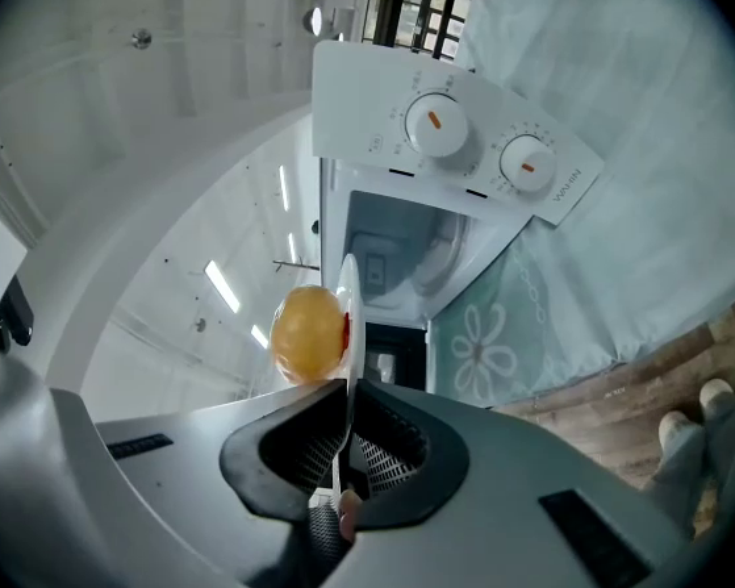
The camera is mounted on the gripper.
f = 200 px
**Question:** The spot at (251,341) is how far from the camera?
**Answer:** Approx. 439 centimetres

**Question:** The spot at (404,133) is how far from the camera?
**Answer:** Approx. 11 centimetres

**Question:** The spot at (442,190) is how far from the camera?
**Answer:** Approx. 17 centimetres

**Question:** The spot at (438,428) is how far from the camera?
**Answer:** Approx. 6 centimetres

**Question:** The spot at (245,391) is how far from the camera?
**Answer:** Approx. 418 centimetres

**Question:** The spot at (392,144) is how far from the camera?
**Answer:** Approx. 12 centimetres

